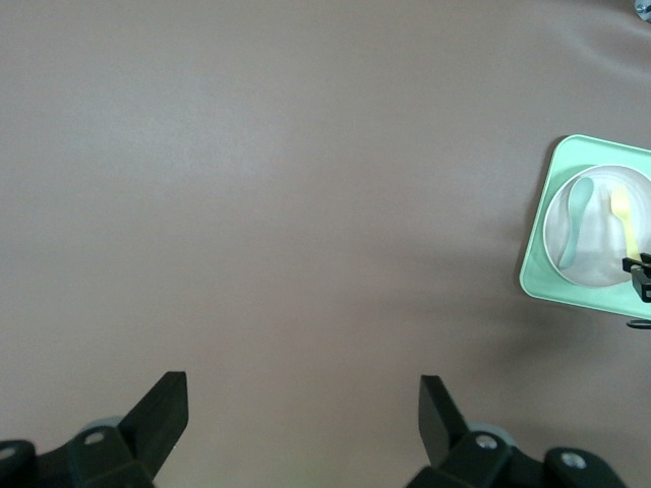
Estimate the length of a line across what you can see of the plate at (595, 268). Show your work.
True span ≈ 19.8 cm
Edges: (597, 166), (597, 287)
Span in the image = 287 − 166 = 121 px
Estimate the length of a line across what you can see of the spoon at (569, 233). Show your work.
True span ≈ 15.3 cm
Edges: (560, 268), (585, 176)
Span in the image = √((585 − 560)² + (268 − 176)²) = 95 px
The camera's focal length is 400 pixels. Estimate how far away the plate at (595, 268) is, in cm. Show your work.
Depth = focal length × true span ÷ span in the image = 400 × 19.8 ÷ 121 = 65.5 cm
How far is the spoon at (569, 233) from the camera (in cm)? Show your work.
Depth = focal length × true span ÷ span in the image = 400 × 15.3 ÷ 95 = 64.4 cm
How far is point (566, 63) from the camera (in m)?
0.61
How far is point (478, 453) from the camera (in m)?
0.10
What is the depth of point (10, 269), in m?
0.62
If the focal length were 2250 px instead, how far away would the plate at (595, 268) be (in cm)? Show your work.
Depth = focal length × true span ÷ span in the image = 2250 × 19.8 ÷ 121 = 368.2 cm
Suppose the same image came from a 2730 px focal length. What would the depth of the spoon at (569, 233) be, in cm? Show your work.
Depth = focal length × true span ÷ span in the image = 2730 × 15.3 ÷ 95 = 439.7 cm
